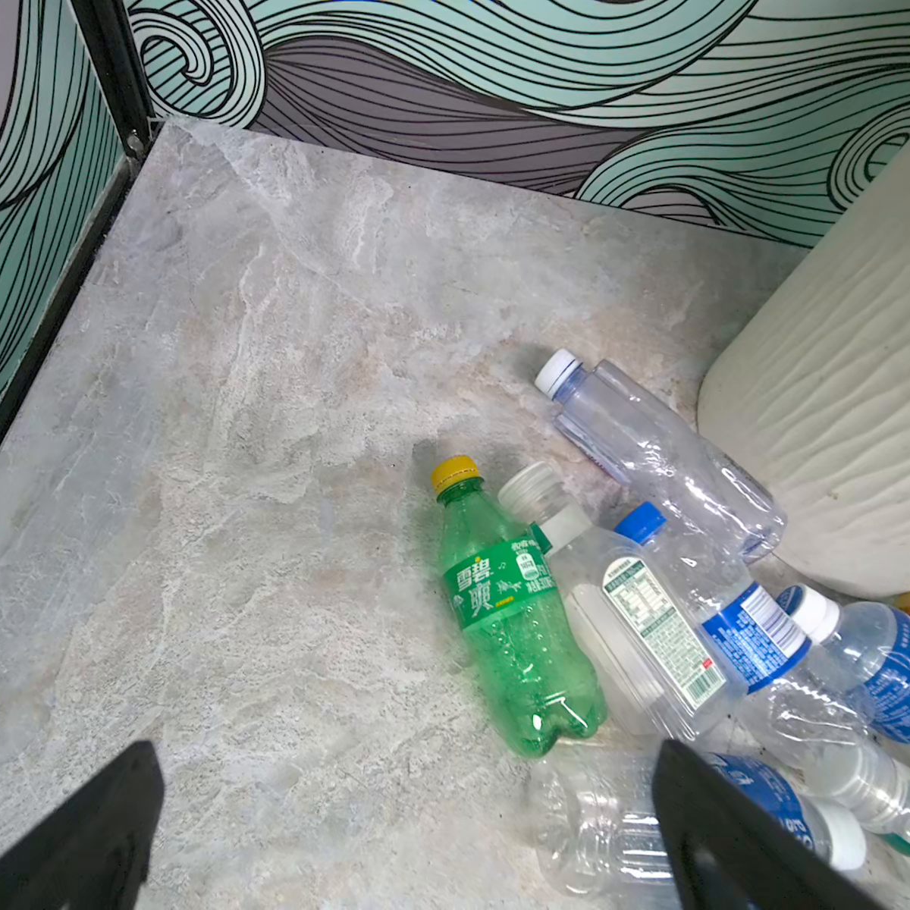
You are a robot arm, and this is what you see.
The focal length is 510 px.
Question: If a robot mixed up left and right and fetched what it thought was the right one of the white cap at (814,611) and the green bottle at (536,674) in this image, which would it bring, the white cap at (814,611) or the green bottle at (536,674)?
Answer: the green bottle

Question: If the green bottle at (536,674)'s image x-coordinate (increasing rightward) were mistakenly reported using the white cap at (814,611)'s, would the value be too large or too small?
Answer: too large

